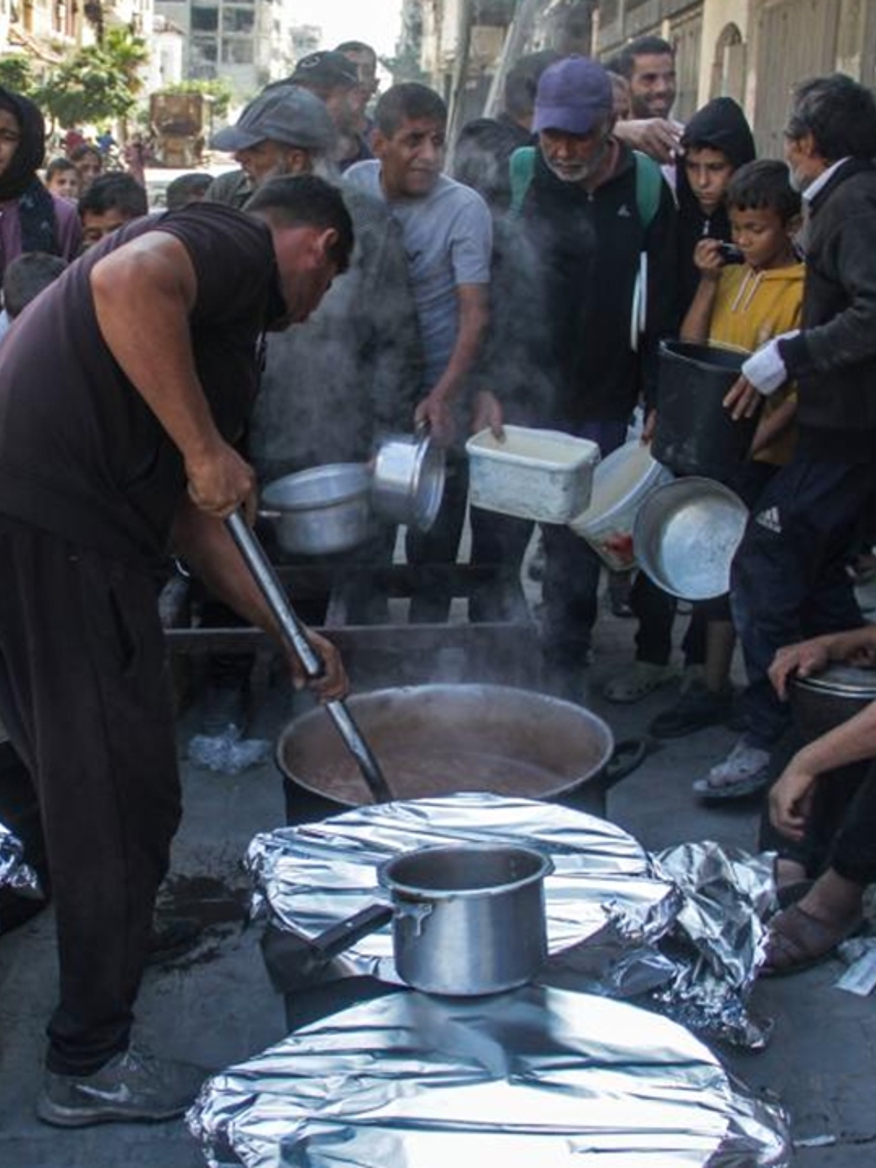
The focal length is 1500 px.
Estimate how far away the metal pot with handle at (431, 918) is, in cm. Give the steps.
Opposite edges: (311, 941), (547, 939)
Real size ≈ 32.7 cm
Size in the image = √((547 − 311)² + (941 − 939)²) = 236 px
Depth = focal length × real size / size in the image = 1500 × 32.7 / 236 = 207.8 cm
